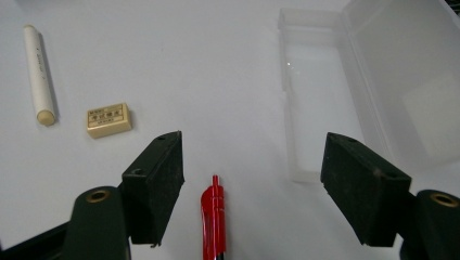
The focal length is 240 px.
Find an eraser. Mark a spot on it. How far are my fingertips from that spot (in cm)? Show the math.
Where the fingertips would meet: pixel (248, 143), depth ~ 11.2 cm
Eraser: pixel (107, 118), depth ~ 19.3 cm
Ahead = object depth - fingertip depth = 19.3 - 11.2 = 8.1 cm
Right of the fingertips ~ -10.9 cm
Down from the fingertips ~ -1.6 cm
Total distance = sqrt(ahead**2 + right**2 + down**2) = sqrt(8.1**2 + (-10.9)**2 + (-1.6)**2) = 13.7 cm
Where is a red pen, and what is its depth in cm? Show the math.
Location: (213, 213)
Edges: (202, 218), (224, 217)
Size in the image = sqrt((224 - 202)**2 + (218 - 217)**2) = 22 px
Real size ~ 1.5 cm
Depth = focal length * real size / size in the image = 240 * 1.5 / 22 = 16.4 cm
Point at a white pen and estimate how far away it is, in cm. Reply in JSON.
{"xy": [43, 105], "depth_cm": 20.0}
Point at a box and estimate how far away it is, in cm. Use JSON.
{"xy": [371, 54], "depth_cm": 24.4}
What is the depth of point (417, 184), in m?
0.18
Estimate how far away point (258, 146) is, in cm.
19.5
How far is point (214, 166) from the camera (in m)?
0.18
